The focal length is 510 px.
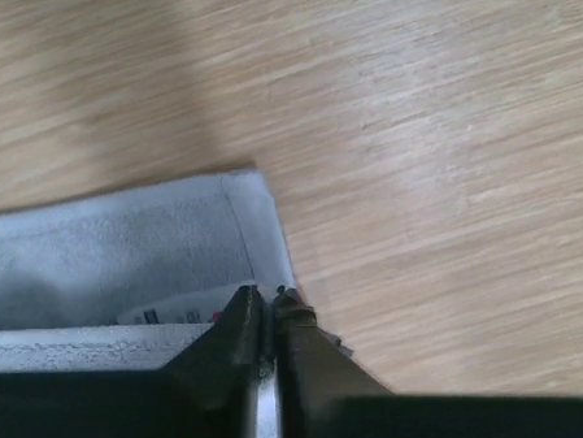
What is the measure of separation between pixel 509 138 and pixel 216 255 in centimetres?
10.3

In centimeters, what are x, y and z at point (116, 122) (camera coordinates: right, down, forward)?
(-5.2, -2.8, 15.0)

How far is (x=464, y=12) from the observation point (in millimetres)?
149

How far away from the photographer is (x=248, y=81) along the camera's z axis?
0.15 metres

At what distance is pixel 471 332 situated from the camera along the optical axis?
7.86 inches

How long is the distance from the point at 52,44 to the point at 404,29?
9.9 centimetres

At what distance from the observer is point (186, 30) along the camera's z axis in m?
0.14

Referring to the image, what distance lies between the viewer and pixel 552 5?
0.15 meters

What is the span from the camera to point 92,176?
6.17 inches

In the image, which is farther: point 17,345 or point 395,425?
point 17,345

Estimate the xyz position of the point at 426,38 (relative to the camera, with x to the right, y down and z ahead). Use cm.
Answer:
(3.9, -5.2, 15.0)

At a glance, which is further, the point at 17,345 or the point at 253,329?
the point at 17,345

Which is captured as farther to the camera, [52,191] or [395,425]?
[52,191]

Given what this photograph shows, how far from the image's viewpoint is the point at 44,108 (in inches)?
5.77

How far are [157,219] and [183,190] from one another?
0.044 feet

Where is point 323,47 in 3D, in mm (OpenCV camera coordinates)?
(9, -49, 148)

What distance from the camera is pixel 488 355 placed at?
206 millimetres

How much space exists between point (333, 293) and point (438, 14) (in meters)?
0.10

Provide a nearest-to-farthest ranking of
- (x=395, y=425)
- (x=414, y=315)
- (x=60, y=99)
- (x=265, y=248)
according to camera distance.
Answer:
(x=395, y=425) < (x=60, y=99) < (x=265, y=248) < (x=414, y=315)

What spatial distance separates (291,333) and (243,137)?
72 mm

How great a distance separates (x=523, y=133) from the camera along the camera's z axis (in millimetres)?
166

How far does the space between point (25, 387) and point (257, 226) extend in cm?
13.4

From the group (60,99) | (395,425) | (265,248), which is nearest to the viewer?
(395,425)
